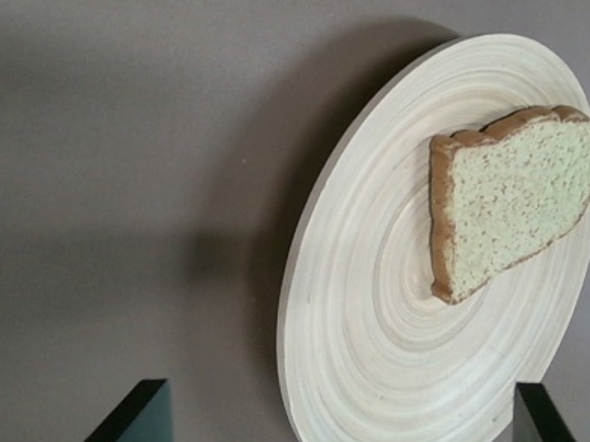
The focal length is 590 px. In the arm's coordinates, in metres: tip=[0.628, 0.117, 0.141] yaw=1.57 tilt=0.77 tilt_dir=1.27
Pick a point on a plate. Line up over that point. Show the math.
Plate: pixel (399, 377)
Where the gripper would land: (141, 270)
Gap right in the image ≈ 0.152 m
Gap up in the image ≈ -0.122 m
Image right, in the arm's axes = (cos(yaw), sin(yaw)) = (cos(1.57), sin(1.57)) = (0.001, 1.000)
Image up, in the arm's axes = (-sin(yaw), cos(yaw)) = (-1.000, 0.001)
Move = gap right · image right + gap up · image up = 0.152 · (0.001, 1.000) + (-0.122) · (-1.000, 0.001) = (0.122, 0.152) m
New position = tip + move = (0.628, 0.117) + (0.122, 0.152) = (0.750, 0.269) m
Distance to move = √(0.122² + 0.152²) = 0.195 m
Lined up to begin with (within 0.02 m)? 0.195 ≥ 0.02, so no
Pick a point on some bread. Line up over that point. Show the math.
Bread: pixel (510, 189)
Where the gripper would land: (141, 270)
Gap right in the image ≈ 0.232 m
Gap up in the image ≈ -0.003 m
Image right, in the arm's axes = (cos(yaw), sin(yaw)) = (cos(1.57), sin(1.57)) = (0.001, 1.000)
Image up, in the arm's axes = (-sin(yaw), cos(yaw)) = (-1.000, 0.001)
Move = gap right · image right + gap up · image up = 0.232 · (0.001, 1.000) + (-0.003) · (-1.000, 0.001) = (0.003, 0.232) m
New position = tip + move = (0.628, 0.117) + (0.003, 0.232) = (0.631, 0.349) m
Distance to move = √(0.003² + 0.232²) = 0.232 m
Lined up to begin with (within 0.02 m)? 0.232 ≥ 0.02, so no
